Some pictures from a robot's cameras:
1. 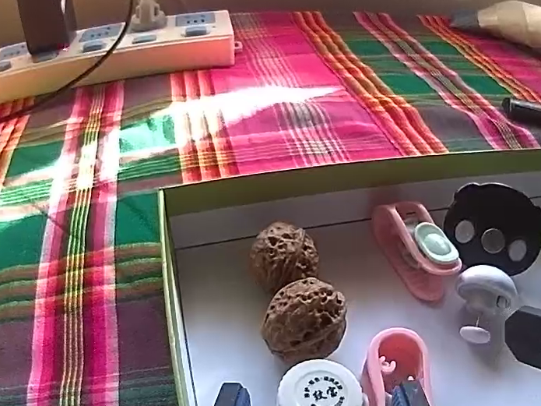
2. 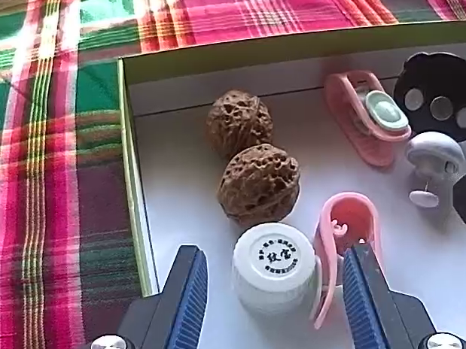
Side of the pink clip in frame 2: right.
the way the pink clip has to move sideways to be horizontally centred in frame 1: left.
